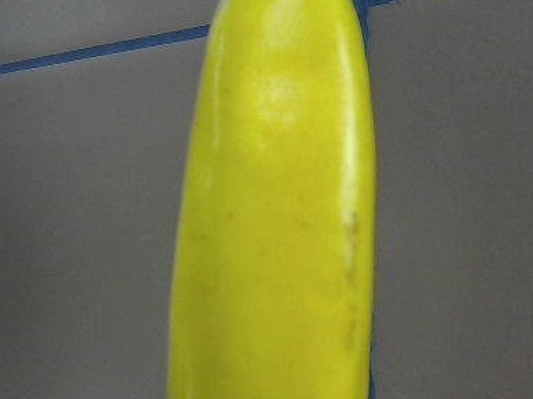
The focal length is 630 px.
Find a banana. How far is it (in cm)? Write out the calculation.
Position in the image: (271, 297)
Edge pixels: (182, 206), (373, 214)
Apparent size = √((373 − 182)² + (214 − 206)²) = 191 px
True size ≈ 3.8 cm
Depth = focal length × true size ÷ apparent size = 630 × 3.8 ÷ 191 = 12.5 cm
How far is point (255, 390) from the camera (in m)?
0.115
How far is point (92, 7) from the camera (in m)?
0.586
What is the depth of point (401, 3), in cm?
43.2
